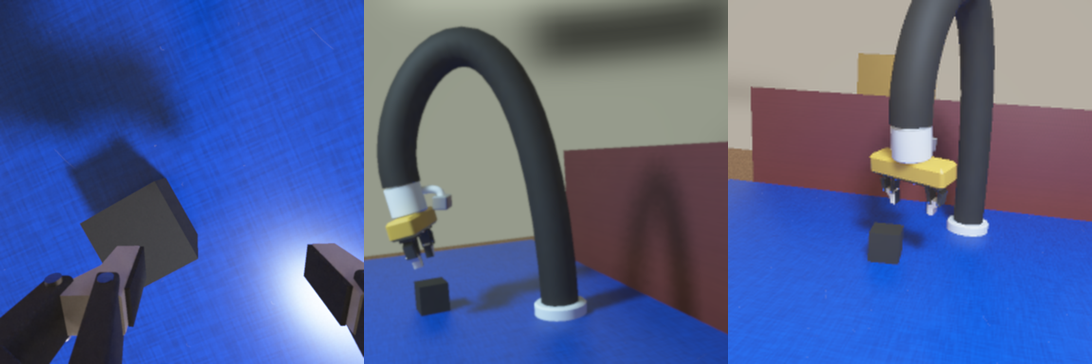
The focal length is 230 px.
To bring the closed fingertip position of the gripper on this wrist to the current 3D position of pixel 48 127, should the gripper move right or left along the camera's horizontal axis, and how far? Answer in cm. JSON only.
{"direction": "left", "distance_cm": 12.7}

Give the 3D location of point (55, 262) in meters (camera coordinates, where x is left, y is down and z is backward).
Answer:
(0.108, 0.069, -0.200)

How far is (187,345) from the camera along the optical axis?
0.647 feet

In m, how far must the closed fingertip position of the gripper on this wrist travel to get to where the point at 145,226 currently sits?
0.063

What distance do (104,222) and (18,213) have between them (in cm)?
11.0

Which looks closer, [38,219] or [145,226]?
[145,226]

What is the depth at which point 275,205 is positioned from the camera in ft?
0.611

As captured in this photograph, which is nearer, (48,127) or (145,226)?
(145,226)

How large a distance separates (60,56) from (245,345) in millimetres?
282

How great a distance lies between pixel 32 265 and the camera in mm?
202

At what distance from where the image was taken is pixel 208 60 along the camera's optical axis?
0.183 metres

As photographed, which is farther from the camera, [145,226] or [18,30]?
[18,30]

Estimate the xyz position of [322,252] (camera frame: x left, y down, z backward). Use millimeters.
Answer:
(-49, 24, -81)

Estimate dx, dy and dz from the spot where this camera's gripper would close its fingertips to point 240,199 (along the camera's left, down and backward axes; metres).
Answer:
(-0.030, -0.016, -0.098)

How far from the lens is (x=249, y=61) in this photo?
0.595ft

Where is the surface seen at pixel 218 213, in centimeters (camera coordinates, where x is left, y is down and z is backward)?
(-3.0, 2.5, -18.9)

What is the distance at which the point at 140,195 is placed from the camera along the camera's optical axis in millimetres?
139

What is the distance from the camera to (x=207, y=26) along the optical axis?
18.2 cm

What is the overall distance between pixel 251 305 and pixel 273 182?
10.3 cm

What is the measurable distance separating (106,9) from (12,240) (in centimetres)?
20.7

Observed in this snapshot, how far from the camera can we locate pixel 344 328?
0.188 m

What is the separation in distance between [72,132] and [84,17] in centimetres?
9.2

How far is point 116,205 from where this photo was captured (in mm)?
140

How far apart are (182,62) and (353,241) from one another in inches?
7.67
